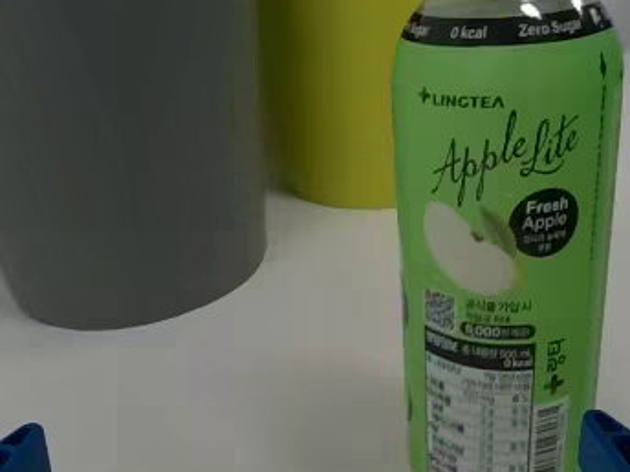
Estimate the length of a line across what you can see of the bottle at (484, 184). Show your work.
Real size ≈ 5.9 cm
Endpoints: (396, 184), (614, 184)
Size in the image = 614 − 396 = 218 px
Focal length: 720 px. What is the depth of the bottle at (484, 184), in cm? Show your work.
Distance from the camera = focal length × real size / size in the image = 720 × 5.9 / 218 = 19.5 cm
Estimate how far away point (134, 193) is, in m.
0.348
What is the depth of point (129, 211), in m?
0.351
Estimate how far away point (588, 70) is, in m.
0.172
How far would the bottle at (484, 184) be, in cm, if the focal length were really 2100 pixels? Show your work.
Distance from the camera = focal length × real size / size in the image = 2100 × 5.9 / 218 = 56.8 cm
